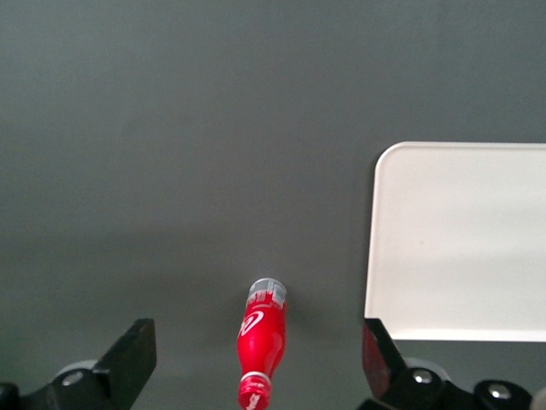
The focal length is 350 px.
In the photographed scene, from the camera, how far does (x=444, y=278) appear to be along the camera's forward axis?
47.6 cm

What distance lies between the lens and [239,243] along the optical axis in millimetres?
476

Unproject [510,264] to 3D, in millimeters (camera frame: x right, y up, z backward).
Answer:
(321, -80, -467)

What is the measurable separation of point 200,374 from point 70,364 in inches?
7.83

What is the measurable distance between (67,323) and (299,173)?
1.334ft

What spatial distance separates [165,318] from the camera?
51.0 centimetres

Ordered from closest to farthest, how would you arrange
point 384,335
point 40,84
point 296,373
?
1. point 384,335
2. point 40,84
3. point 296,373

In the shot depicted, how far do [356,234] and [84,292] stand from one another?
392 millimetres

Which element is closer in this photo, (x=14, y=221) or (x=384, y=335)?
(x=384, y=335)

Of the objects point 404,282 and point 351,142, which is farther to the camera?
point 404,282

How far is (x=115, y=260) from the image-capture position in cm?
48.9

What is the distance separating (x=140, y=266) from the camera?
1.608ft

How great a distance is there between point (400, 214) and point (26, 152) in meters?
0.490

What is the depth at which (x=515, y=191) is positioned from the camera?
0.443m

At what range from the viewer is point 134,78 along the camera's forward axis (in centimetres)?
42.6

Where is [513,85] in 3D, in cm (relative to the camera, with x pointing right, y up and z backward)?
(28.7, 14.3, -41.2)

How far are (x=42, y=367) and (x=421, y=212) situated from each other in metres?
0.603

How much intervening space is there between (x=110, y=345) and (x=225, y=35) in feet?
1.522

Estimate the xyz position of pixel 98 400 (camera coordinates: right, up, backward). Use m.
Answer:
(-0.042, -0.047, -0.084)

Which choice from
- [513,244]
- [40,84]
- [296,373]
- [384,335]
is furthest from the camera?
[296,373]

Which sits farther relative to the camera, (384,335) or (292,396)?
(292,396)

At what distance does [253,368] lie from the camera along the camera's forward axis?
0.353 metres

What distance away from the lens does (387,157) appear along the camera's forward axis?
0.438 m
